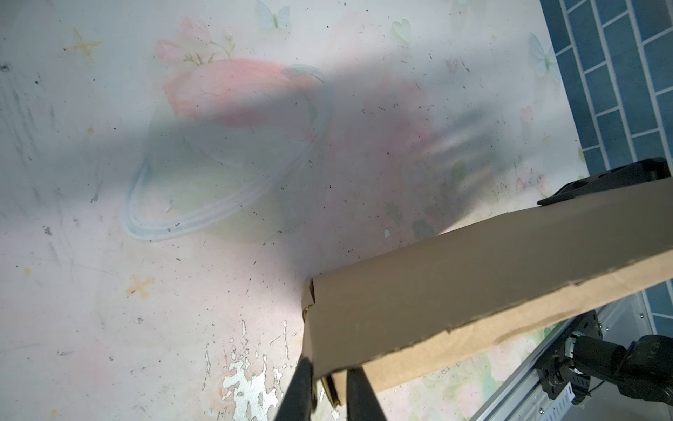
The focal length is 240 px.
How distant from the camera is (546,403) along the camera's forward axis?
1.413ft

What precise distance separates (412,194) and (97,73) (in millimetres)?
381

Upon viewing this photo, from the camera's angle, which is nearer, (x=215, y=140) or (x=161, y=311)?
(x=161, y=311)

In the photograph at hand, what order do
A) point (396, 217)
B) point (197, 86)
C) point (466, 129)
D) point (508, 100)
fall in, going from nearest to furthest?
point (197, 86)
point (396, 217)
point (466, 129)
point (508, 100)

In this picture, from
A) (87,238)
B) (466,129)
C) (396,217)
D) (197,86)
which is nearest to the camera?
(87,238)

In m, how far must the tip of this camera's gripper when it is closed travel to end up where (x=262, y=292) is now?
0.19

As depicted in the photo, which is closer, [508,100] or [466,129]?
[466,129]

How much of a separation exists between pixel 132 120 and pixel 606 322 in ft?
2.92

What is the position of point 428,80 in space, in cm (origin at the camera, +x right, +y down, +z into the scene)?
(16.2, -22.2, 37.6)

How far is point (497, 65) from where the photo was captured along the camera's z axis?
1.434ft

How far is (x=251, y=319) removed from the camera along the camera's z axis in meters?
0.27

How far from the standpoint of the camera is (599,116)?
536 mm

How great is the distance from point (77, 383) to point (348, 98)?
0.41 metres

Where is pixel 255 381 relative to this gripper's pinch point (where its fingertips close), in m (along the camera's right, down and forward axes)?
(-0.080, 0.107, 0.170)

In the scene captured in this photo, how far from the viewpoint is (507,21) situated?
453 millimetres

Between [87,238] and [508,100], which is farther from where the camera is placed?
[508,100]

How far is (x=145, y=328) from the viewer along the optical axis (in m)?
0.23

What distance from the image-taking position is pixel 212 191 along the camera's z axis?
25.9 cm

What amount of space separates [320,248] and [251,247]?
8.3cm

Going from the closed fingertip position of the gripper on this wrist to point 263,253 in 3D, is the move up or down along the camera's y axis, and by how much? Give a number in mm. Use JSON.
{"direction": "up", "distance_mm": 25}

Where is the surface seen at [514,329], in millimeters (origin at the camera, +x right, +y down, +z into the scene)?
(94, 46, 118)

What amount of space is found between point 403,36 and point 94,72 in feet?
1.28

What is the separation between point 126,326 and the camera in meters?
0.23

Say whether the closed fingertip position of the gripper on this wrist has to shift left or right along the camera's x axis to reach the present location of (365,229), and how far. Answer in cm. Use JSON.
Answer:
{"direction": "right", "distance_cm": 5.3}

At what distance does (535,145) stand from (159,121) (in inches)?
24.70

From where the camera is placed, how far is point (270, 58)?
0.29 meters

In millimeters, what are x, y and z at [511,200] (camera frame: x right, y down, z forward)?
(337, -51, 430)
